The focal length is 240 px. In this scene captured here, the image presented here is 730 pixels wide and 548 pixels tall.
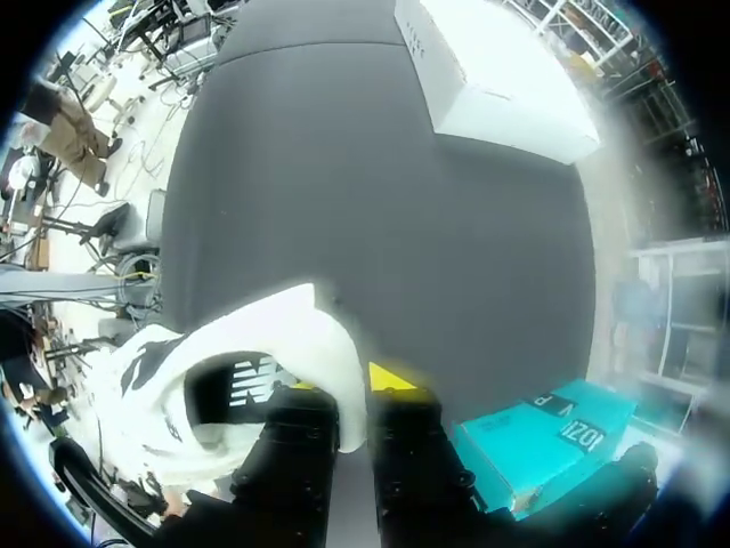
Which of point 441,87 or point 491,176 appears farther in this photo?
point 491,176

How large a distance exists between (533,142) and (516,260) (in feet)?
0.608

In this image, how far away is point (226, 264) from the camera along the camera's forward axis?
0.253 metres

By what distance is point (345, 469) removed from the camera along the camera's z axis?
257 mm

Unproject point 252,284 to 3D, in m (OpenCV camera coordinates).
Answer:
(-0.119, 0.009, 0.255)

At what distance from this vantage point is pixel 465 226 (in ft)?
0.869

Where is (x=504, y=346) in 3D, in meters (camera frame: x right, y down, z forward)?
(0.195, 0.092, 0.266)

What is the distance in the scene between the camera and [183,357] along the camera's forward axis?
3.36 inches

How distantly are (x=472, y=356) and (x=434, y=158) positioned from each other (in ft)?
0.828

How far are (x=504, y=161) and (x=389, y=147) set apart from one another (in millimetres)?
172

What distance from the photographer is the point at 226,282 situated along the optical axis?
25.3 cm

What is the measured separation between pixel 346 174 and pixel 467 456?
37.8 centimetres

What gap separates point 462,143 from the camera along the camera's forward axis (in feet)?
0.874

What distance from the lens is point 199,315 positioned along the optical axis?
25.1 centimetres

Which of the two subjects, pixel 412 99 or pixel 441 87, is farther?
pixel 412 99

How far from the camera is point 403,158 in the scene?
263 millimetres

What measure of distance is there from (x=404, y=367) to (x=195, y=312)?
26.4cm

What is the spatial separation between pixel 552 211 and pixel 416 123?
246 mm

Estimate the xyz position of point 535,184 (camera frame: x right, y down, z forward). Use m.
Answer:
(0.269, -0.140, 0.271)

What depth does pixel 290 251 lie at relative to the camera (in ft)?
0.842
